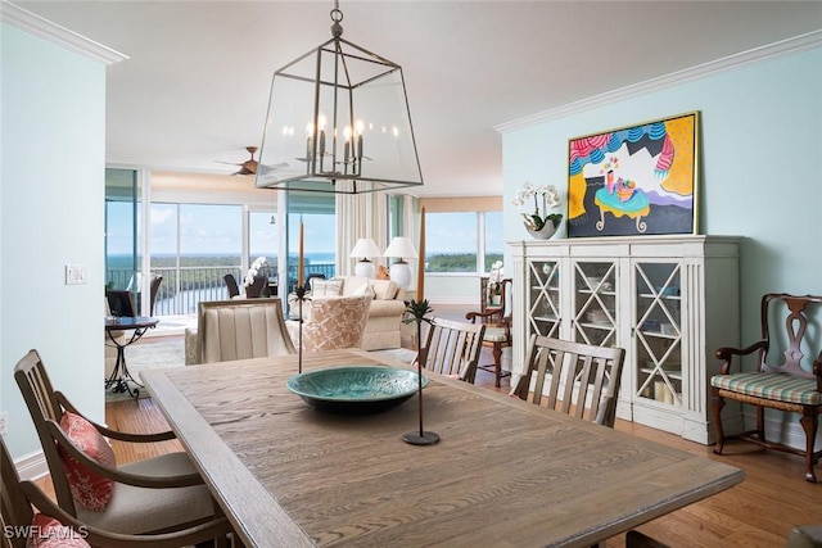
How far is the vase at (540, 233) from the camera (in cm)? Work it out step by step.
Endpoints: (530, 235), (556, 227)
Real span ~ 24.1 cm
Span in the image = sqrt((556 - 530)**2 + (235 - 227)**2) = 27 px
Focal length ~ 520 px
Depth = focal length * real span / span in the image = 520 * 24.1 / 27 = 464.1 cm
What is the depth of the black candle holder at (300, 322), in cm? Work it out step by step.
Endpoints: (300, 284), (300, 373)
Real span ~ 31.8 cm
Span in the image = 373 - 284 = 89 px
Depth = focal length * real span / span in the image = 520 * 31.8 / 89 = 185.8 cm
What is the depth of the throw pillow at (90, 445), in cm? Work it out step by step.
Endpoints: (78, 414), (97, 511)
Real span ~ 28.8 cm
Span in the image = sqrt((97 - 78)**2 + (511 - 414)**2) = 99 px
Depth = focal length * real span / span in the image = 520 * 28.8 / 99 = 151.3 cm
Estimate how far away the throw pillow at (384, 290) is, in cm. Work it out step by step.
Endpoints: (372, 289), (398, 289)
Real span ~ 33.4 cm
Span in the image = 398 - 372 = 26 px
Depth = focal length * real span / span in the image = 520 * 33.4 / 26 = 668.0 cm
